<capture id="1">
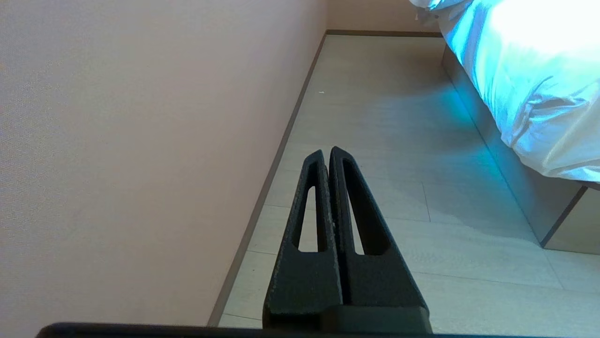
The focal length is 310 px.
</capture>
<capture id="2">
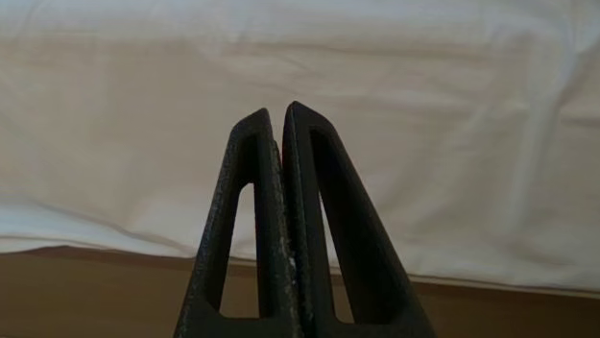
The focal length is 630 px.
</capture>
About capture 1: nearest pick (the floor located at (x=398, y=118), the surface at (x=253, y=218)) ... The surface at (x=253, y=218)
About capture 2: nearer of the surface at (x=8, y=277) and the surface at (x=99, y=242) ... The surface at (x=99, y=242)
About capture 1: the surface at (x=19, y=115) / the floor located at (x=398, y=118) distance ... 1478 mm
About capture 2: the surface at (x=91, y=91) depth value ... 515 mm
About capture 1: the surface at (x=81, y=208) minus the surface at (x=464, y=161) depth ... -899 mm
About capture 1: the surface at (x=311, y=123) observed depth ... 1509 mm
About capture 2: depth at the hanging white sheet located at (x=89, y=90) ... 515 mm
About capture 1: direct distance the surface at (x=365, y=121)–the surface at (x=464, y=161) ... 484 mm
